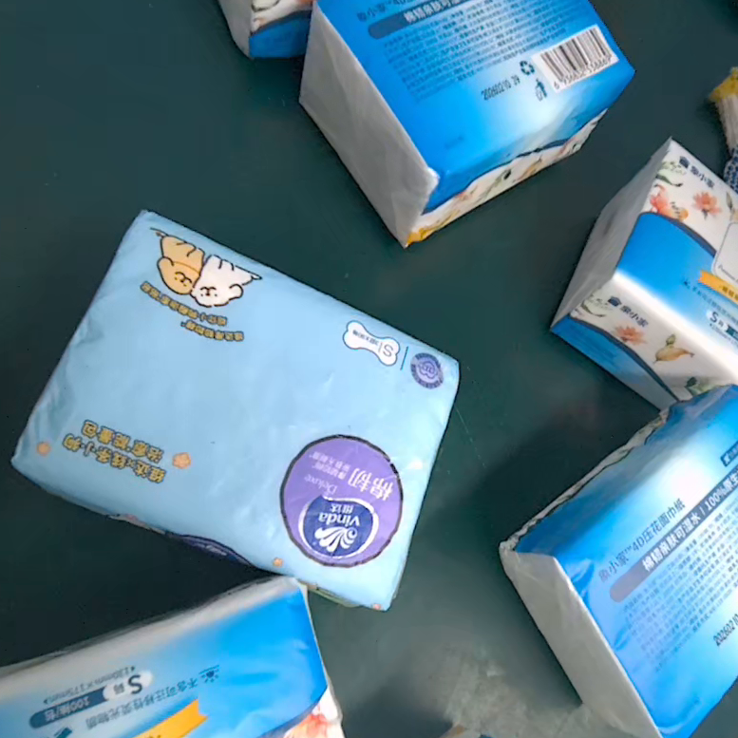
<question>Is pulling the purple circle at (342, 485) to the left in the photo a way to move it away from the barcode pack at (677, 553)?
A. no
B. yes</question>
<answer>B</answer>
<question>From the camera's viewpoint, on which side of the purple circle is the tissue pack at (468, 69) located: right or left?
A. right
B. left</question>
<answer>A</answer>
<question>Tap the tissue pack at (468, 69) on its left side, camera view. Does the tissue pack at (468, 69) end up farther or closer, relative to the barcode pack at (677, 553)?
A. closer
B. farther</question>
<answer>A</answer>
